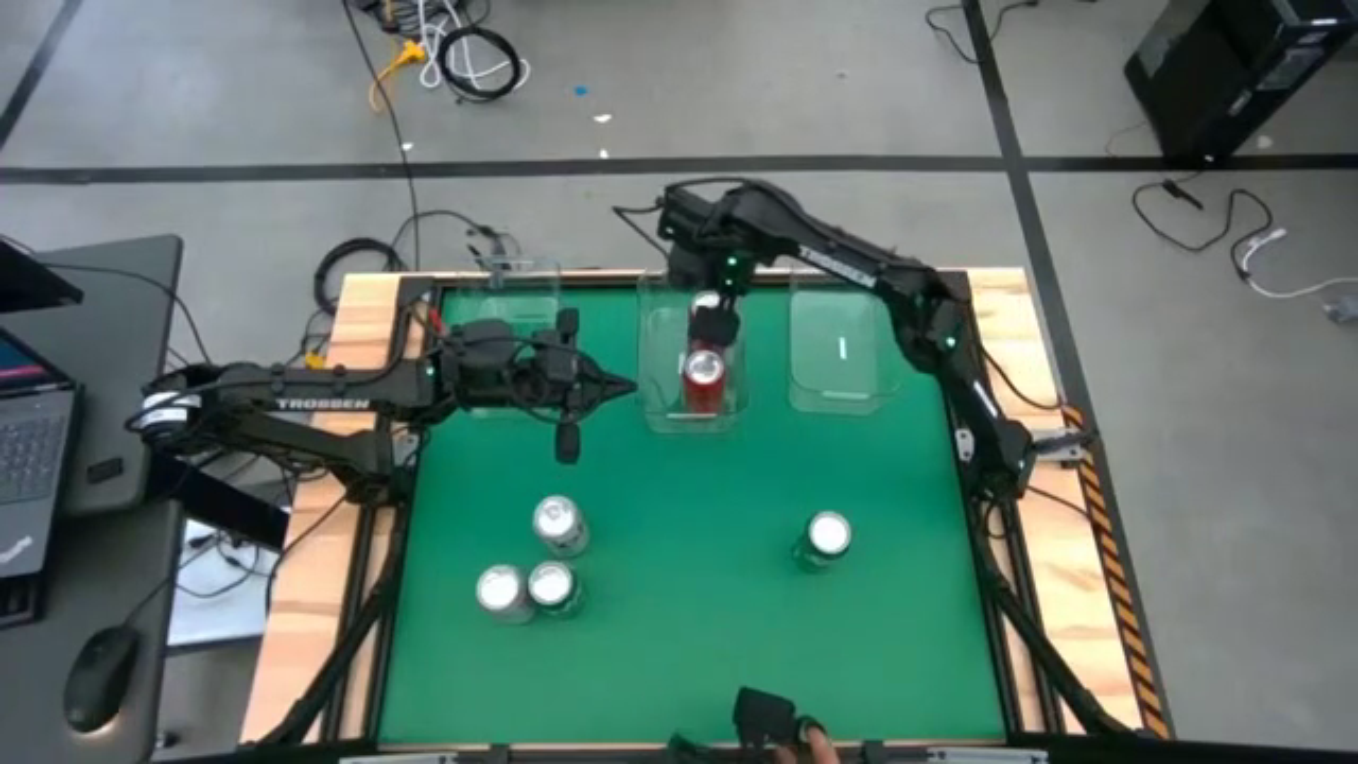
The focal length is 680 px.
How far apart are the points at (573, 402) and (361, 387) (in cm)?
23.4
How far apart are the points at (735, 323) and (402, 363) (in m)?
0.417
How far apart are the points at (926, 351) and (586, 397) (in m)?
0.394
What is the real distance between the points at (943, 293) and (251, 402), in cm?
75.9
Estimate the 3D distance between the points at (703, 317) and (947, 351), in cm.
30.7
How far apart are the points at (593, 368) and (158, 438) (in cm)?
45.4
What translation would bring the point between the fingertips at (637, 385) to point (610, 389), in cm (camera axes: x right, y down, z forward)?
-3.3, 0.5, -2.1
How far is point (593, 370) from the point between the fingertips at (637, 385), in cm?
6.2
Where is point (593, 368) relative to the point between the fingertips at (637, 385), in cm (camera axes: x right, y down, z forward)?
-5.3, -2.1, -2.5
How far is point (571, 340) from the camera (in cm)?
85.2
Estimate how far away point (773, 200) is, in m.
0.751
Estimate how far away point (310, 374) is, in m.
0.724
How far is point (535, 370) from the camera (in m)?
0.789
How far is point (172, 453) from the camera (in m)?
0.701
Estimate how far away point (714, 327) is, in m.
0.897
